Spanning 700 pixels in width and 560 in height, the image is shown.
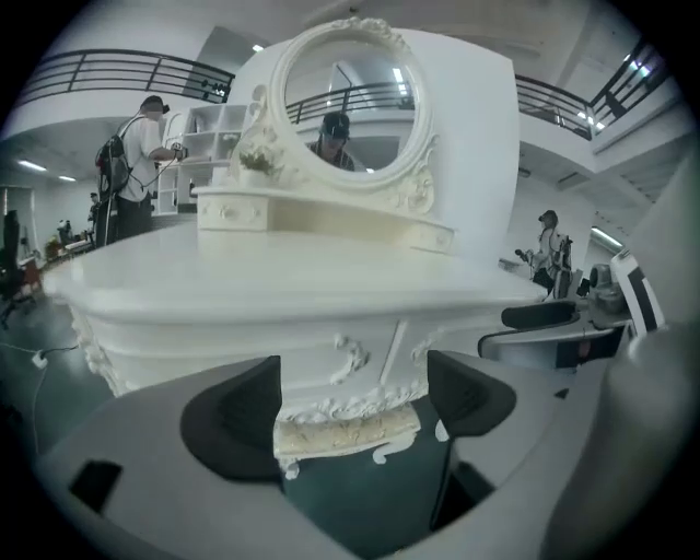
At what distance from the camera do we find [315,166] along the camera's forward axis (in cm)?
40.7

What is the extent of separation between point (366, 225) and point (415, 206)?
22.2 cm

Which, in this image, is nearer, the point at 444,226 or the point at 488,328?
the point at 488,328

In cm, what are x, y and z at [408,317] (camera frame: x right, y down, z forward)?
(5.7, 4.2, 16.0)

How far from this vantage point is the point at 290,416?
0.528 feet

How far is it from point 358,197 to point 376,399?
1.632 feet

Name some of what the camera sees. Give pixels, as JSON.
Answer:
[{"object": "stool", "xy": [343, 431]}]

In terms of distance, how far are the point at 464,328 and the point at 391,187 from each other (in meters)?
0.464

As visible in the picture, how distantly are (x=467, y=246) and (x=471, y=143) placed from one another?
59.0 cm

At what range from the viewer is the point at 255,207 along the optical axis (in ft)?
1.043

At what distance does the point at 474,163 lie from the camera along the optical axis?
2.205 feet

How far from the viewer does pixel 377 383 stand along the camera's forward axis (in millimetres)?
189

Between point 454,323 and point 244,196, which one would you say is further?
point 244,196

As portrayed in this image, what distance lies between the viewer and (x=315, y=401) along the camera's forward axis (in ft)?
0.539

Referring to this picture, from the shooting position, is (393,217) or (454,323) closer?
(454,323)

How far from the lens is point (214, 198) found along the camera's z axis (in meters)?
0.279

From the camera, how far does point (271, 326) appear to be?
0.366 feet

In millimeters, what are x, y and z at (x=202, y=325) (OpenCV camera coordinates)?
(-105, 34, 90)
